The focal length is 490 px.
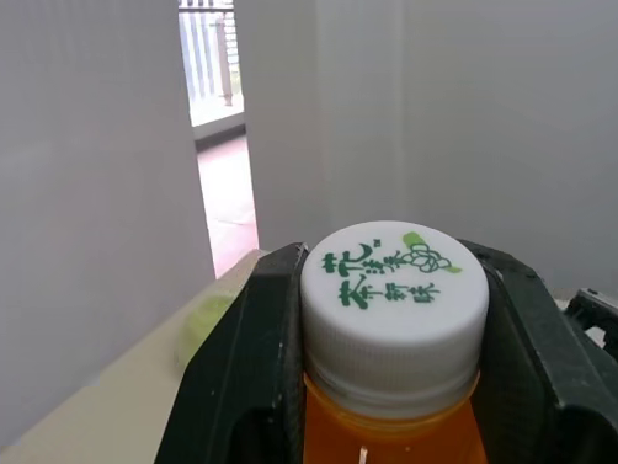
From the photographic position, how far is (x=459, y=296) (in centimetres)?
7.4

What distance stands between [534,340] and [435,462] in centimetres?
3.0

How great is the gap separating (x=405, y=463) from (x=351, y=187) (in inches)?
36.30

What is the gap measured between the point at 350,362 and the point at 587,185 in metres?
0.88

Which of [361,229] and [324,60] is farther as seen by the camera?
[324,60]

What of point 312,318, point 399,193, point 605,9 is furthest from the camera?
point 399,193

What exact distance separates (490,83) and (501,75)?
2.1 centimetres

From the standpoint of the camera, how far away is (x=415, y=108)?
87.0cm

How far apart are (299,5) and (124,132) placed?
1.272ft

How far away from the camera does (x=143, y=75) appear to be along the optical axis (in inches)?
33.23

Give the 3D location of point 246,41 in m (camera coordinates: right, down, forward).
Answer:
(-0.123, -0.381, 0.955)

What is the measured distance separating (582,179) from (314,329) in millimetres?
875

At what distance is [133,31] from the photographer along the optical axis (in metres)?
0.82

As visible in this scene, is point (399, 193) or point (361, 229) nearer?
point (361, 229)

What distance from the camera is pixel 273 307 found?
73 mm

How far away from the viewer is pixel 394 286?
0.08 meters

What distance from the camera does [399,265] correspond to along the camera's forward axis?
3.17 inches

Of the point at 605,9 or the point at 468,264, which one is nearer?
the point at 468,264

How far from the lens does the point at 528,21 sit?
0.76 m

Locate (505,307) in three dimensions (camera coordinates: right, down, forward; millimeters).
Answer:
(30, 11, 72)

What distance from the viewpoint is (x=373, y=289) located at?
0.249ft

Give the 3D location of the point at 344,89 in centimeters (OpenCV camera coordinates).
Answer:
(6.8, -27.2, 90.8)

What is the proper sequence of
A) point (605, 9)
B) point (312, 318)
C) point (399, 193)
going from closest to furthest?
point (312, 318), point (605, 9), point (399, 193)
